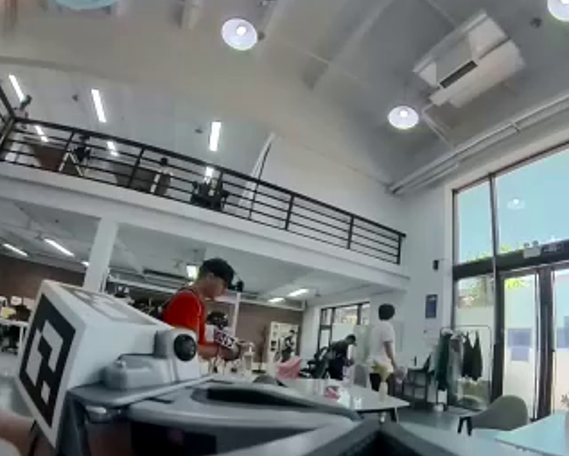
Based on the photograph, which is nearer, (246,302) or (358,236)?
(358,236)

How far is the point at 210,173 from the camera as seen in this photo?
554.3 cm

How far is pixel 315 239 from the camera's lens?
15.996 ft

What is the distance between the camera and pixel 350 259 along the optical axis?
4.981 metres

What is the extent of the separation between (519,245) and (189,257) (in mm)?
6047

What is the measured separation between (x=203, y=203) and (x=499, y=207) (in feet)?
16.853

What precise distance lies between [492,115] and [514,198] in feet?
5.092

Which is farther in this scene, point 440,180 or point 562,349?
point 440,180

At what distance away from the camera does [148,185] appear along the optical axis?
4475 millimetres

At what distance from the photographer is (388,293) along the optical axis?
18.463 ft

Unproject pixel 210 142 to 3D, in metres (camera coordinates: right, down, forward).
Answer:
(-1.648, -1.871, 6.340)

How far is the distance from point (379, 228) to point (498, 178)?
103.88 inches

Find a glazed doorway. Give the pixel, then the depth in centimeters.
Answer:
(562,322), 219.4 centimeters

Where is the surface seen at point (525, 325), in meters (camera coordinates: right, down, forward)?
(3.471, 1.330, 2.732)

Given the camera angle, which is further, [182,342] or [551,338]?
[551,338]

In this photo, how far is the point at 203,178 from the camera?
5180 millimetres

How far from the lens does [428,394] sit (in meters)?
3.627

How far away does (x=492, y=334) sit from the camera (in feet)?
10.281
